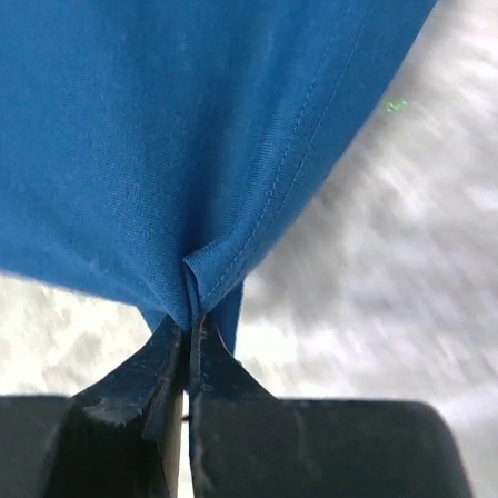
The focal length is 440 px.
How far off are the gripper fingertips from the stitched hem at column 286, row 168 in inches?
2.4 in
